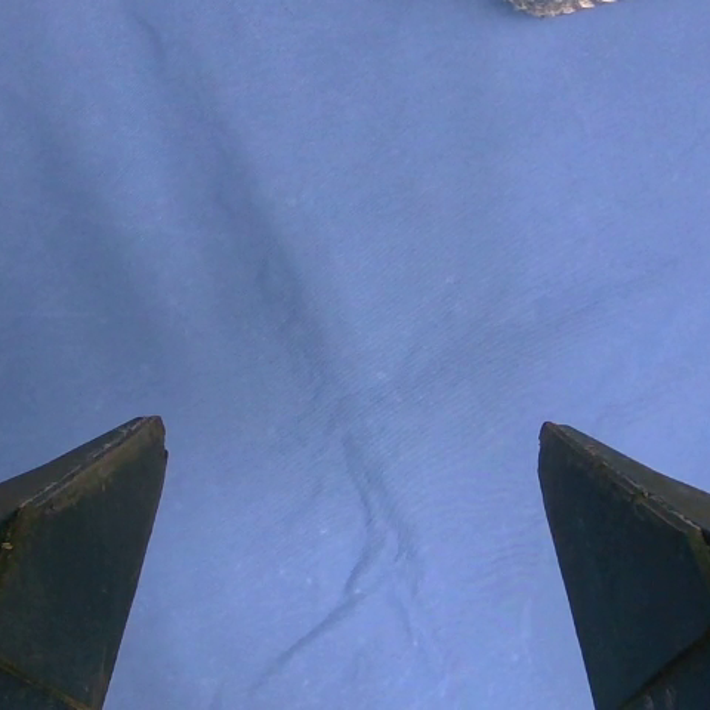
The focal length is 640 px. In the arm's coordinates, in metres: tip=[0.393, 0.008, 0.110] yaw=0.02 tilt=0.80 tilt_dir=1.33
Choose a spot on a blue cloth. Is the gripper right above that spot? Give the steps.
Blue cloth: at (363, 232)
Where the gripper would land: (291, 383)
Offset right in the image ≈ 0.027 m
Offset up in the image ≈ 0.055 m
Image right, in the arm's axes = (cos(yaw), sin(yaw)) = (cos(0.02), sin(0.02)) = (1.000, 0.020)
Image up, in the arm's axes = (-sin(yaw), cos(yaw)) = (-0.020, 1.000)
Move = offset right × image right + offset up × image up = 0.027 × (1.000, 0.020) + 0.055 × (-0.020, 1.000) = (0.026, 0.056) m
New position = tip + move = (0.393, 0.008) + (0.026, 0.056) = (0.419, 0.064) m
Distance to move = √(0.026² + 0.056²) = 0.062 m
Lined up (within 0.02 m)? 0.062 ≥ 0.02, so no
